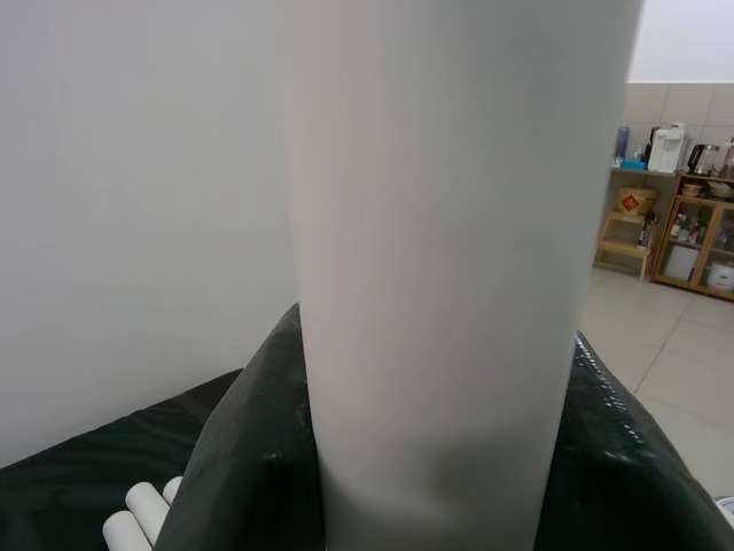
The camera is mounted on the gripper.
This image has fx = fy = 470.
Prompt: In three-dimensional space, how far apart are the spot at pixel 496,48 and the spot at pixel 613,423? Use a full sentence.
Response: Measured in 3D, the distance from the spot at pixel 496,48 to the spot at pixel 613,423 is 4.7 centimetres.

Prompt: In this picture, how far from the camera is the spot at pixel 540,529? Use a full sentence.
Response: The camera is separated from the spot at pixel 540,529 by 6.2 centimetres.

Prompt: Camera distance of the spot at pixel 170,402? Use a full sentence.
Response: In this image, the depth of the spot at pixel 170,402 is roughly 58.9 centimetres.

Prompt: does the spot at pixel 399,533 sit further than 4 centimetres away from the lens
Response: yes

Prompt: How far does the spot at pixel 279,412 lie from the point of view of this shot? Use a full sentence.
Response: The distance from the camera to the spot at pixel 279,412 is 6.0 centimetres.

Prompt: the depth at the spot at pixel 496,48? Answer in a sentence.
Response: The camera's distance to the spot at pixel 496,48 comes out to 5.0 centimetres.

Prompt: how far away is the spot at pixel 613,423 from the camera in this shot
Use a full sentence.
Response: From the lens, the spot at pixel 613,423 is about 5.9 centimetres away.

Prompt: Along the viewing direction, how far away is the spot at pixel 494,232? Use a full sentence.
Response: From the lens, the spot at pixel 494,232 is about 5.6 centimetres away.

